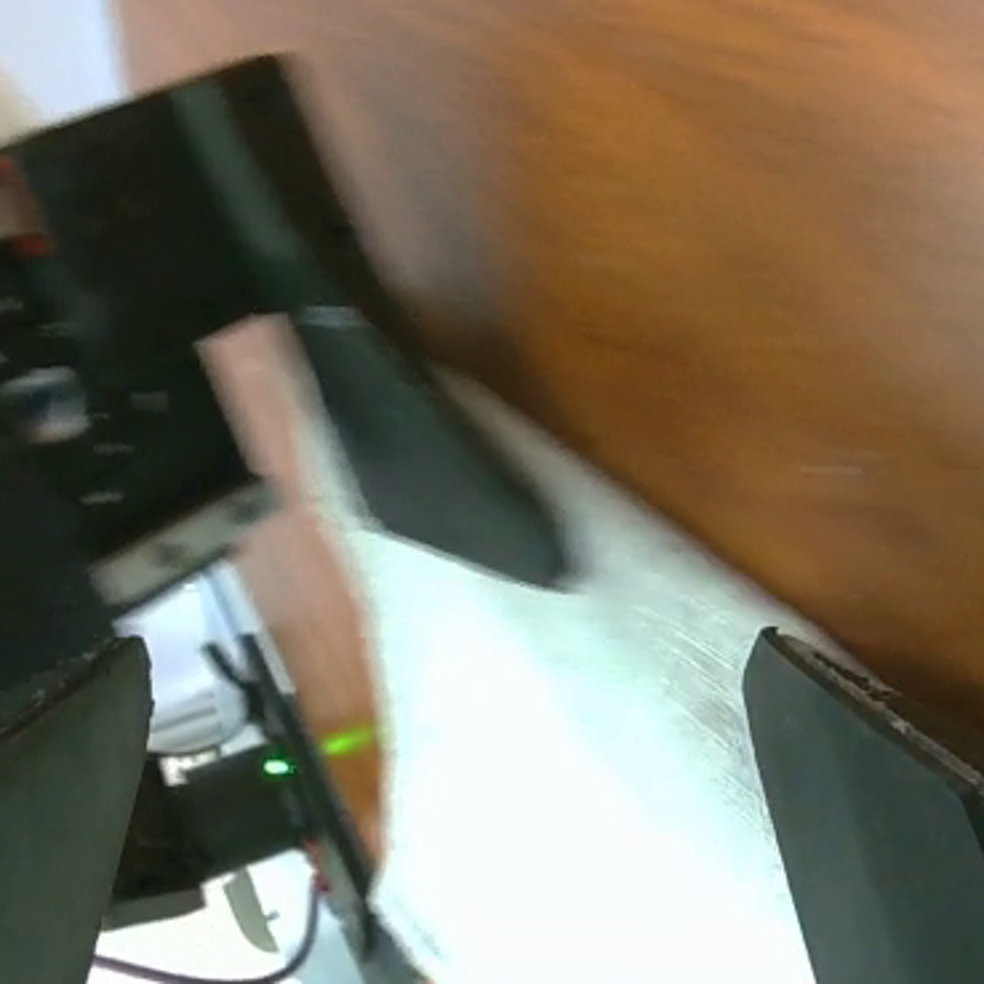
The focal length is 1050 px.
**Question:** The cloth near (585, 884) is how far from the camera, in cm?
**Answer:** approximately 25.3 cm

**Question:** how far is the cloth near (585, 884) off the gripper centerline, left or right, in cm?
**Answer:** right 3.3 cm

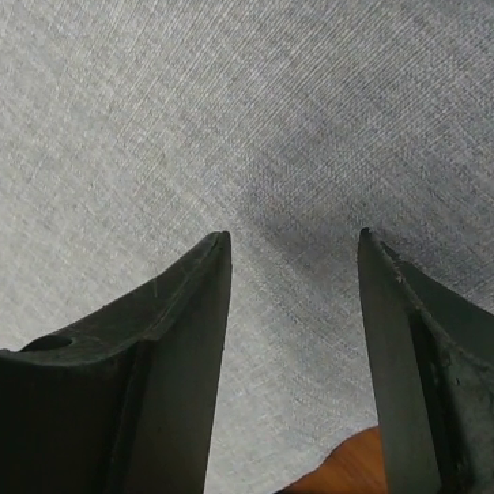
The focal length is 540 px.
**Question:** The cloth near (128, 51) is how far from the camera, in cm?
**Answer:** approximately 15.6 cm

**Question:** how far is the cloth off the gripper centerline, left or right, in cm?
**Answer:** left 4.8 cm

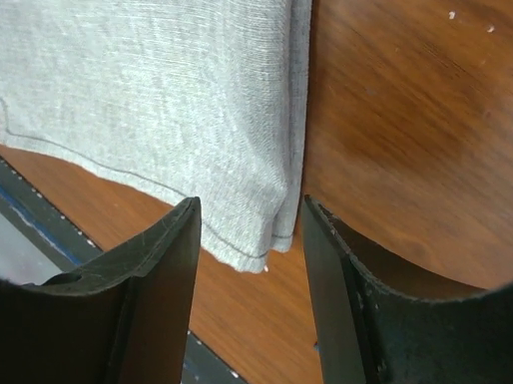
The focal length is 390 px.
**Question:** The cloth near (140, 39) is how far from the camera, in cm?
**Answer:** approximately 19.2 cm

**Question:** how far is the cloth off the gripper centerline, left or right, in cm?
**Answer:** left 5.4 cm

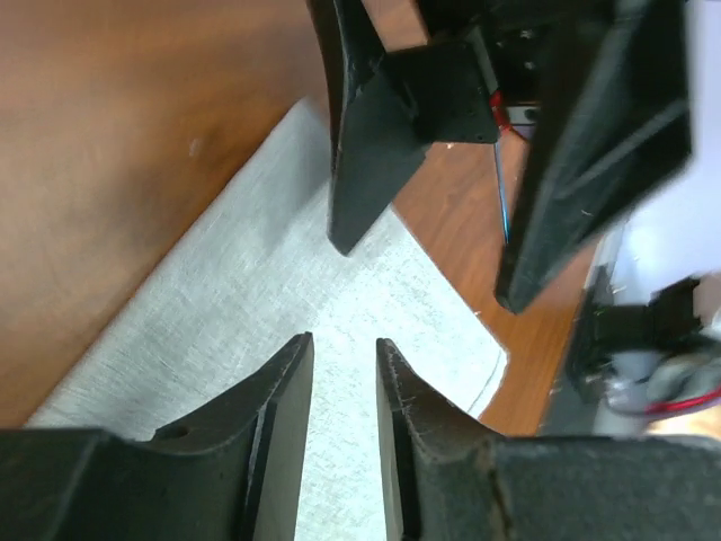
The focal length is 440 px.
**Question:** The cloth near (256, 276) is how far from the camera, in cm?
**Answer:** approximately 21.8 cm

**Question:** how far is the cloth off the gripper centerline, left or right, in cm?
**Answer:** left 4.7 cm

